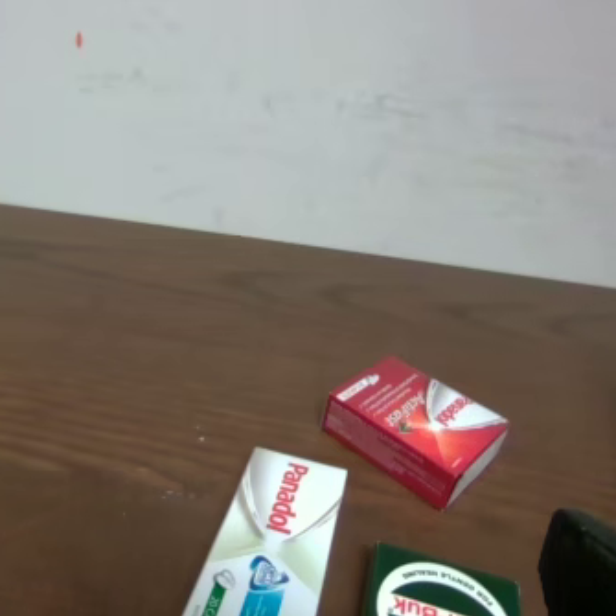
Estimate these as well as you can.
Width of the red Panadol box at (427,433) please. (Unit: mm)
89 mm
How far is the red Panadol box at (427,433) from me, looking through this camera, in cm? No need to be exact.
34 cm
